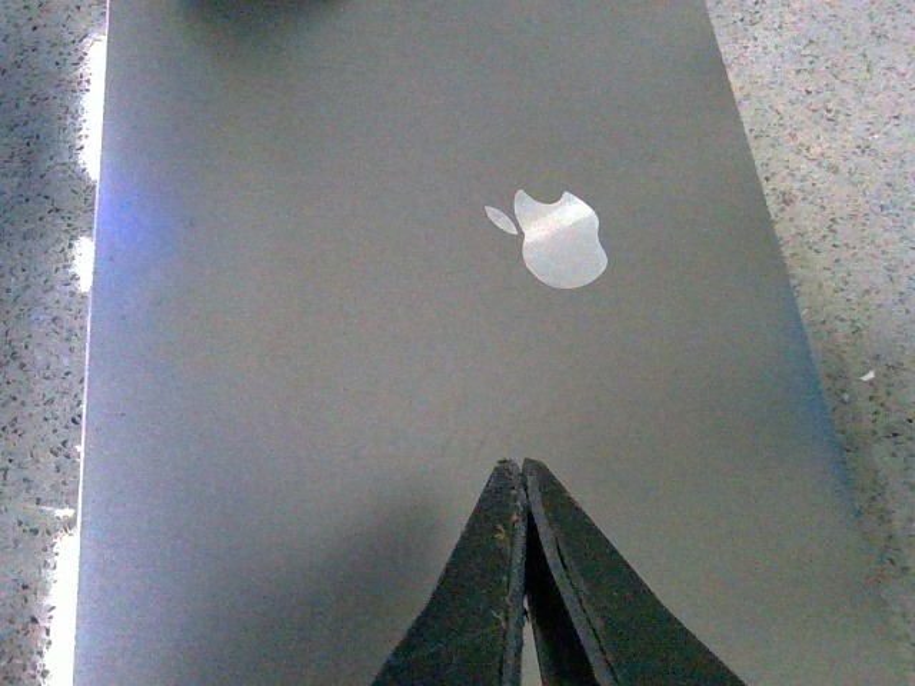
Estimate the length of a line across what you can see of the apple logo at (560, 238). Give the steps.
Real span: about 4.1 cm
Edges: (523, 191), (592, 280)
Apparent span = sqrt((592 - 523)^2 + (280 - 191)^2) = 113 px
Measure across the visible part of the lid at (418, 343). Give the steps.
Real span: about 23.9 cm
Edges: (90, 343), (807, 343)
Apparent span = 807 - 90 = 717 px
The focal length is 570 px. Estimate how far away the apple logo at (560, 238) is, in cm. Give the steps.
Depth = focal length * real span / apparent span = 570 * 4.1 / 113 = 20.7 cm
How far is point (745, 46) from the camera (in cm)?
24.8
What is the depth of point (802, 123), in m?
0.24
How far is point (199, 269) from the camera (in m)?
0.17
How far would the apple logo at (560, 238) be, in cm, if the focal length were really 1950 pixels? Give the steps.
Depth = focal length * real span / apparent span = 1950 * 4.1 / 113 = 70.8 cm
